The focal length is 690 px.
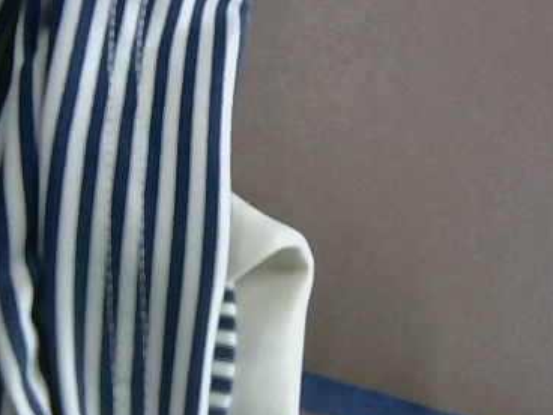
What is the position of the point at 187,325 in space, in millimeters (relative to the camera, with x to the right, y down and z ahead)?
(-19, 26, 152)

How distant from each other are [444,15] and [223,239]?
0.104 metres

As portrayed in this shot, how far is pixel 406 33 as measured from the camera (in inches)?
7.98

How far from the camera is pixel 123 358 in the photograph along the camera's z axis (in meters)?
0.148

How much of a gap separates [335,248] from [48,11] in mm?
90

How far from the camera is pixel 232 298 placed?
0.522 feet

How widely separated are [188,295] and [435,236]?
0.078m

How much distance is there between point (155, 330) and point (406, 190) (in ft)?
0.271

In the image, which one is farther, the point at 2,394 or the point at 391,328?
the point at 391,328

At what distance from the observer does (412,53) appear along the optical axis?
202 mm

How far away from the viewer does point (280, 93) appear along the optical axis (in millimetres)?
186

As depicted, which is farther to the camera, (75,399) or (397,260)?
(397,260)

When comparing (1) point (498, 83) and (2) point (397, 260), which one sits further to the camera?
(1) point (498, 83)

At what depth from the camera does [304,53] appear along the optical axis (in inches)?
7.50

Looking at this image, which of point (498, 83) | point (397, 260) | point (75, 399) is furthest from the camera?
point (498, 83)

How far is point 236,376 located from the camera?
0.160m

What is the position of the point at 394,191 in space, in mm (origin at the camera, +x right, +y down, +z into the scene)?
(33, -4, 193)

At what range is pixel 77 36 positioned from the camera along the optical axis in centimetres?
15.3

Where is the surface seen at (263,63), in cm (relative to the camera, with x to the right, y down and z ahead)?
(-0.3, -3.8, 18.6)

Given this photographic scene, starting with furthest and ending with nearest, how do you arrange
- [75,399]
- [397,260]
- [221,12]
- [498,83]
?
[498,83] > [397,260] > [221,12] > [75,399]

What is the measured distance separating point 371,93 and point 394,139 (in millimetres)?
14

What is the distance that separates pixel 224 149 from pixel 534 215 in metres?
0.103

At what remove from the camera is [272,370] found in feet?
0.531
